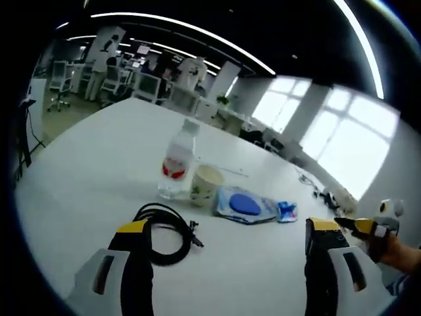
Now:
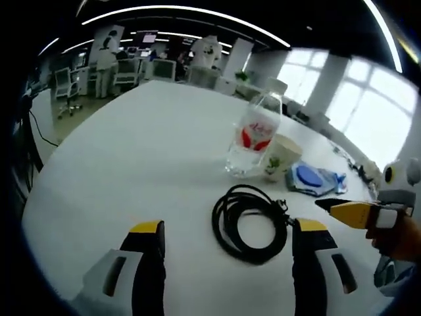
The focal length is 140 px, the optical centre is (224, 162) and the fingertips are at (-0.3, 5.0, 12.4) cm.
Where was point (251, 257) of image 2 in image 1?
[161, 260]
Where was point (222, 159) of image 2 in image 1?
[158, 182]
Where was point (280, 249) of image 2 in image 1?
[182, 257]
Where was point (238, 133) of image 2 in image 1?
[162, 163]
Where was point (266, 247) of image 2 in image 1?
[171, 254]
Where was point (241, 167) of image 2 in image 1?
[166, 190]
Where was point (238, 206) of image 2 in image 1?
[153, 220]
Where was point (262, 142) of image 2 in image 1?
[176, 172]
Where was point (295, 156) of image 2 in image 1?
[212, 186]
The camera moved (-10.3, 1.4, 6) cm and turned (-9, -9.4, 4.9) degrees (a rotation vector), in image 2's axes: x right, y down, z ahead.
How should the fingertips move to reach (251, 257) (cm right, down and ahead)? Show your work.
Match in image 1: (161, 260)
Lens distortion: too large to triangulate
Depth by eye ≈ 13.2 cm
Right of the camera ≈ 3.1 cm
Down from the camera ≈ 10.9 cm
Offset = (right, down, depth) − fingertips = (3.1, 10.9, 13.2) − (-0.3, 5.0, 12.4) = (3.4, 5.9, 0.8) cm
Between the fingers? no
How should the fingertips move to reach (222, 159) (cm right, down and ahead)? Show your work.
Match in image 1: (158, 182)
Lens distortion: too large to triangulate
Depth by eye ≈ 27.9 cm
Right of the camera ≈ -0.6 cm
Down from the camera ≈ -0.6 cm
Offset = (right, down, depth) − fingertips = (-0.6, -0.6, 27.9) − (-0.3, 5.0, 12.4) = (-0.3, -5.6, 15.5) cm
Between the fingers? no
